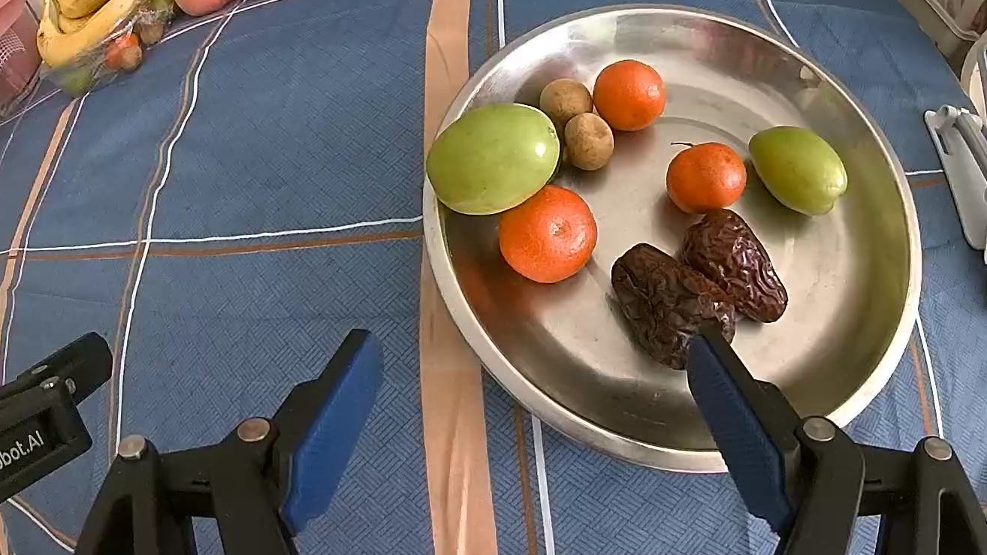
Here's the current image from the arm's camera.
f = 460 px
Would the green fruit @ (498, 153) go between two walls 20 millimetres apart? no
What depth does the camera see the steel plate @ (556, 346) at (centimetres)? The depth is 17.7 centimetres.
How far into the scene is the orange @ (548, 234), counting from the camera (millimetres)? That's 173 millimetres.
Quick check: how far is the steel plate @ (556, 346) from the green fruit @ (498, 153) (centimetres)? I get 7.9 centimetres.
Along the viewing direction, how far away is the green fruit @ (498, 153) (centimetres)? 15.7 centimetres.
